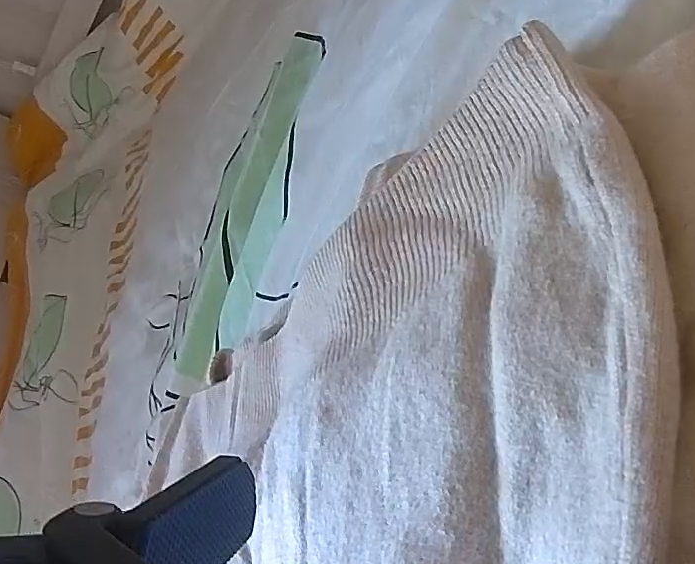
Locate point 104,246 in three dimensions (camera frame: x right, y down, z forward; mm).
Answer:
(-327, -47, 953)

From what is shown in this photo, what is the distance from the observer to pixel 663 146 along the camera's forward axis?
5.42 inches

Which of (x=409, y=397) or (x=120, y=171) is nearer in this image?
(x=409, y=397)

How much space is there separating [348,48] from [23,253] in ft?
3.16

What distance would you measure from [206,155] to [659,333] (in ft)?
1.91

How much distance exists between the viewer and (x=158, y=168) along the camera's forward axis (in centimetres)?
82.4

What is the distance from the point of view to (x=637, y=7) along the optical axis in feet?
0.60

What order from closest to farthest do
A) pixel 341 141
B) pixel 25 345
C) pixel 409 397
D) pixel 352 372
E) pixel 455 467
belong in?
pixel 455 467
pixel 409 397
pixel 352 372
pixel 341 141
pixel 25 345

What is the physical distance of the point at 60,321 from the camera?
945mm

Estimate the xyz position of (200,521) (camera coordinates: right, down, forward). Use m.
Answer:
(-0.024, 0.037, 0.111)

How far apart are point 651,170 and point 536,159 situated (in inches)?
1.44

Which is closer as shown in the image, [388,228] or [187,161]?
[388,228]

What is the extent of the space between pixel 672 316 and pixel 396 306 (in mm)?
100

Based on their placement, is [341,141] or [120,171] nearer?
[341,141]

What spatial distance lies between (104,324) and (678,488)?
0.80 metres

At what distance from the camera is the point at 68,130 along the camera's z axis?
1.25 meters

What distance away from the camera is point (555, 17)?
0.22 m

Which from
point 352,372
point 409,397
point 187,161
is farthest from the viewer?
point 187,161

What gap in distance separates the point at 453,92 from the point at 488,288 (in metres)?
0.11

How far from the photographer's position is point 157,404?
0.53m

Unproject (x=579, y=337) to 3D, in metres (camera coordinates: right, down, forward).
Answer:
(0.044, 0.011, 0.138)

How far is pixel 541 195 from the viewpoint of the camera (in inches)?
6.43

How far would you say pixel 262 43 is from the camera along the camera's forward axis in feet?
2.06
